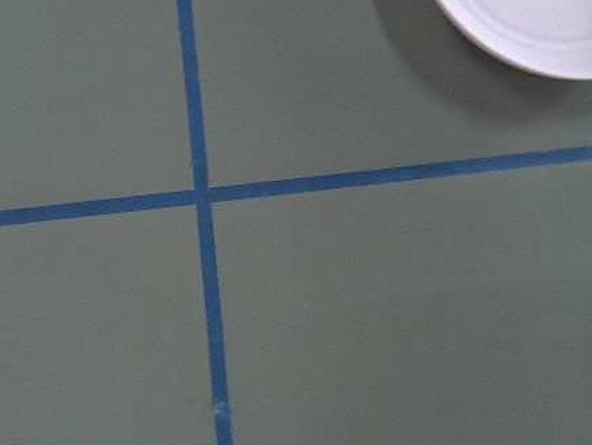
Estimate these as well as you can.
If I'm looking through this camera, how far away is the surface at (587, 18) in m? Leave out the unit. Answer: 0.440
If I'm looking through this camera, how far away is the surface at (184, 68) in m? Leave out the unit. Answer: 0.426
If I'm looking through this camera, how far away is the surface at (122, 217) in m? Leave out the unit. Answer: 0.412
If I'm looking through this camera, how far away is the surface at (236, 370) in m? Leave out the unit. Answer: 0.407
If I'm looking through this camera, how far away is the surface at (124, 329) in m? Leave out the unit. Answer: 0.405
